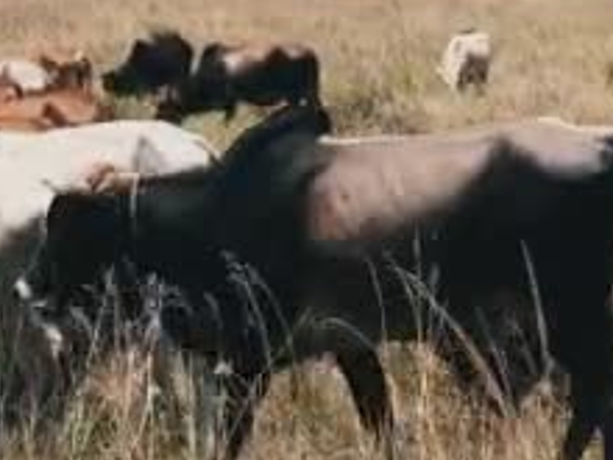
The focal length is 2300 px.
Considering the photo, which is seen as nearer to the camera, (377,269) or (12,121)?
(377,269)

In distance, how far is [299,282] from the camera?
9.65 metres

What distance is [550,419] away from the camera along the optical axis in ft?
31.2

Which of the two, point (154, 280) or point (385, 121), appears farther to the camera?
point (385, 121)

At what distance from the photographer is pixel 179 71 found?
33480 millimetres

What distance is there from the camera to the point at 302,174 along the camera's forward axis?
386 inches

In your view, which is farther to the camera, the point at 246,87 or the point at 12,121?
the point at 246,87

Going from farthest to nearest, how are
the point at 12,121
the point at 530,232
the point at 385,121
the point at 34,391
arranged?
the point at 385,121
the point at 12,121
the point at 34,391
the point at 530,232

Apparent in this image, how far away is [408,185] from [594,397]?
46.0 inches

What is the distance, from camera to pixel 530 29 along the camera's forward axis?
5033 centimetres

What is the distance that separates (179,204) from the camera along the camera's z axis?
10.1 metres

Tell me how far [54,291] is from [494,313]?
7.23 feet

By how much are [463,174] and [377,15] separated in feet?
150

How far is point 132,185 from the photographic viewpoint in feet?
34.2

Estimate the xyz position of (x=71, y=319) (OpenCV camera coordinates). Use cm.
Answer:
(-108, 41, 1062)

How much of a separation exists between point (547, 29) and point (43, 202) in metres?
39.8

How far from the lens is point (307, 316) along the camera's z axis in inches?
382

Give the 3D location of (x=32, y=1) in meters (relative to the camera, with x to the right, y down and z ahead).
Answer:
(-6.84, -5.70, 57.65)

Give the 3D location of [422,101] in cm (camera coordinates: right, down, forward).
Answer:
(154, -171, 3060)

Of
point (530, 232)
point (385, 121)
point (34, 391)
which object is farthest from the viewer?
point (385, 121)

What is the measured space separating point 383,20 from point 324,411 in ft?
137

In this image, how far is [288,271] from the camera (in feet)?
31.7

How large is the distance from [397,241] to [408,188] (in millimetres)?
229
